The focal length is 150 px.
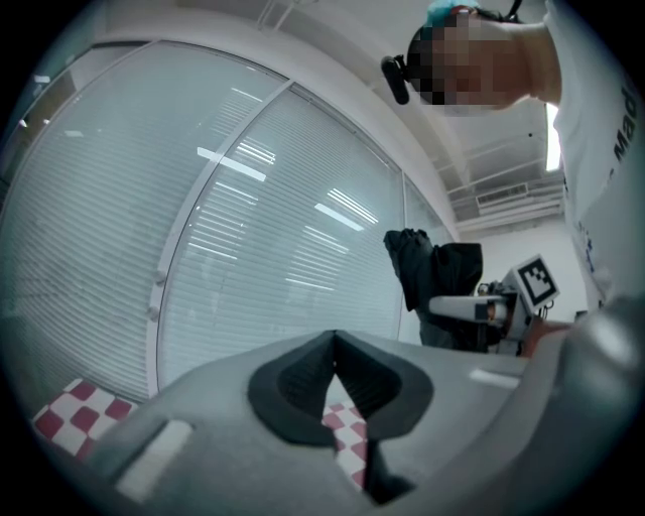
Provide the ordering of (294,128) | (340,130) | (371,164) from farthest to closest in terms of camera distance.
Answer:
(371,164), (340,130), (294,128)

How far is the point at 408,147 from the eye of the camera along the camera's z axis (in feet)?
5.012

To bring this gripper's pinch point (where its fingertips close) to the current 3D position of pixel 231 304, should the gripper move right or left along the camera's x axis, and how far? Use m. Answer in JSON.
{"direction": "left", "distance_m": 0.321}

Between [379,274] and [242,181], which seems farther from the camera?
[379,274]

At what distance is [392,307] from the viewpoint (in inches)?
35.72

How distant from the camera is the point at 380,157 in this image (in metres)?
1.104

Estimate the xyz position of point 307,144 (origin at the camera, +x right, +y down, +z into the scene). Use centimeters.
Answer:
(-9.0, -60.8, 70.9)

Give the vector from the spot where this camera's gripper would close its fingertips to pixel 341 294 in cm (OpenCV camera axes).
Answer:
(7.0, 12.4, 59.1)

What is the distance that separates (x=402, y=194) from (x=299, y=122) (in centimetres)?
97.5

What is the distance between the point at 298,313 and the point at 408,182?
153.4 cm

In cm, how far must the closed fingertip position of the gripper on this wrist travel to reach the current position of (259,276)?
47.4

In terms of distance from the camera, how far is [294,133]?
67.0 centimetres

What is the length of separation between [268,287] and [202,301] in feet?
0.759

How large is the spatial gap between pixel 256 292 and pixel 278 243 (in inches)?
7.96

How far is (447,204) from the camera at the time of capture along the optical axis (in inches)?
88.33

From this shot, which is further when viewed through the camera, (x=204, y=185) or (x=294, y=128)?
(x=294, y=128)

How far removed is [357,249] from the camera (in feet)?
2.607

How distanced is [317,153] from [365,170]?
37.9 cm

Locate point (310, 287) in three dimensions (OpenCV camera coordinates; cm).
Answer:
(-5.7, 12.8, 62.2)

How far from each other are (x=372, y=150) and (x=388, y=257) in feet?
2.885

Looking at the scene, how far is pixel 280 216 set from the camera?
1.930 ft

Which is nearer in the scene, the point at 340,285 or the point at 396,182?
the point at 340,285

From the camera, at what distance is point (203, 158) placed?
427 millimetres

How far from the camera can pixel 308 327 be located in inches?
23.35

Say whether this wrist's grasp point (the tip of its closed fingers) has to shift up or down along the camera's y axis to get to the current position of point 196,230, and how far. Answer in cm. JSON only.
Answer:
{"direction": "up", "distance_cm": 14.3}

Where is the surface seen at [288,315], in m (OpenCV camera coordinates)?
(-0.138, 0.227, 0.555)

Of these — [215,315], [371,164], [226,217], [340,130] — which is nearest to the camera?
[215,315]
